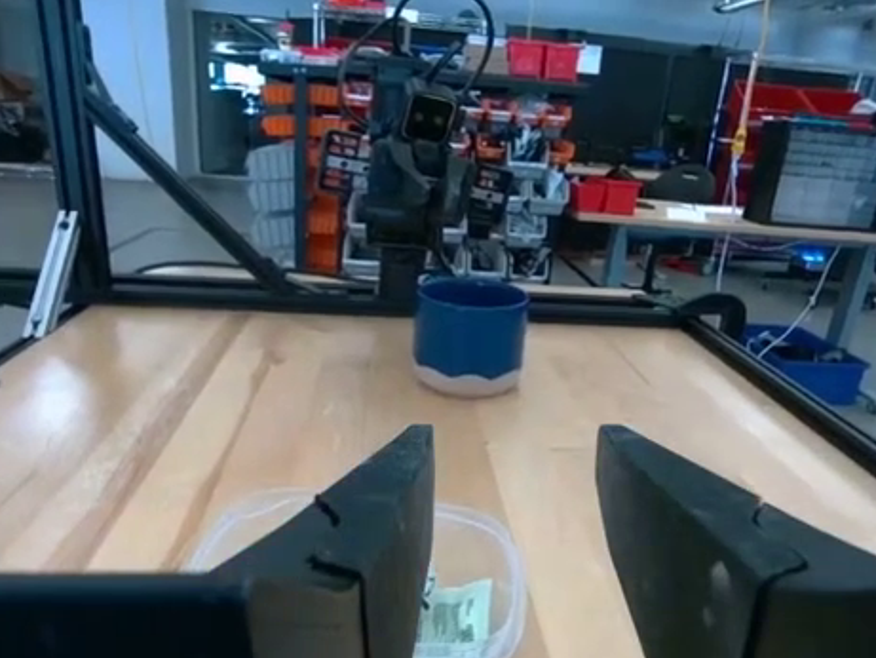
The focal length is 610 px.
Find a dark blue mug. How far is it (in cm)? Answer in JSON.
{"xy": [470, 333], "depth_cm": 52.4}
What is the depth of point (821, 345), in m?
2.779
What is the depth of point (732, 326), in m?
0.783
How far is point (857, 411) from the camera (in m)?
2.649
